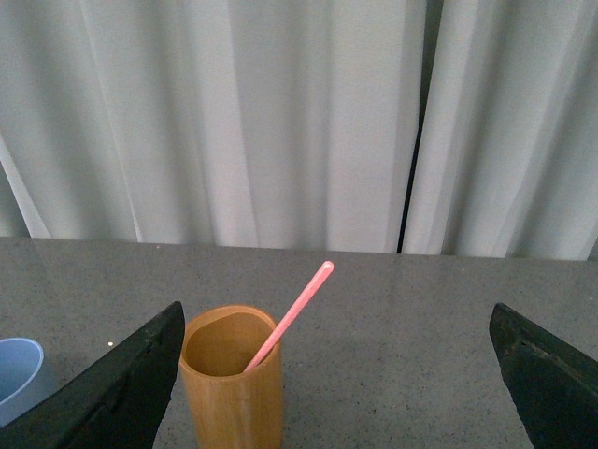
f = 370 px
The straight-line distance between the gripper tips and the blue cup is 30.2 cm.
